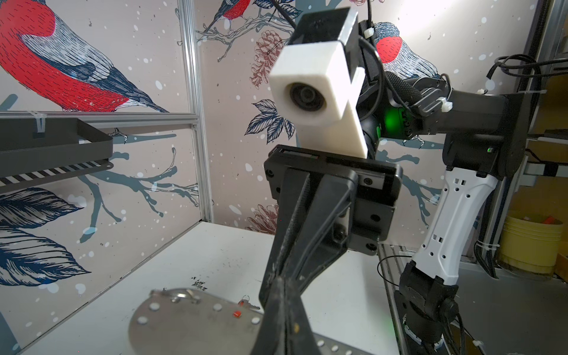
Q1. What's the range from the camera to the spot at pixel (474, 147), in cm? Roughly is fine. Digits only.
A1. 33

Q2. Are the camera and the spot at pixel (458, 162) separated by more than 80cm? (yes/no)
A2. no

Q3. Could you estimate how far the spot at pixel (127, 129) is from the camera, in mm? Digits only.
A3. 592

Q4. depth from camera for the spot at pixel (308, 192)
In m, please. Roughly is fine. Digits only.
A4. 0.14

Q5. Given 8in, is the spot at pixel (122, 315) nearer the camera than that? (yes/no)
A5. no

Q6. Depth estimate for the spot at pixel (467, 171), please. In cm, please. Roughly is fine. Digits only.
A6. 34

